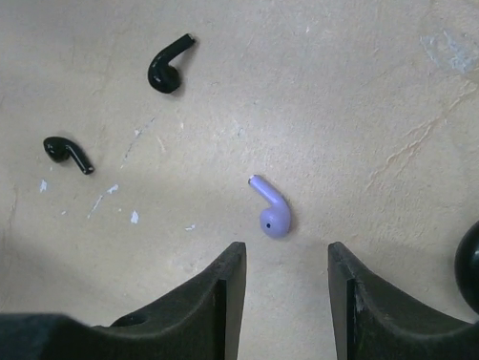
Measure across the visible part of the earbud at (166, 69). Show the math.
Physical size ≈ 2.7 cm
Edges: (159, 90), (177, 40)
Size in pixels = √((177 - 159)² + (90 - 40)²) = 53 px
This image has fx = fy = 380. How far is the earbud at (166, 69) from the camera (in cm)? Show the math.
Depth = focal length × physical size / size in pixels = 380 × 2.7 / 53 = 19.4 cm
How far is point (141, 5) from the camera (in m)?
0.202
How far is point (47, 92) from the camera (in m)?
0.226
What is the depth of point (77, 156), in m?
0.218
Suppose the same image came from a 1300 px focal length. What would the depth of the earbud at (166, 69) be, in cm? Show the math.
Depth = focal length × physical size / size in pixels = 1300 × 2.7 / 53 = 66.2 cm
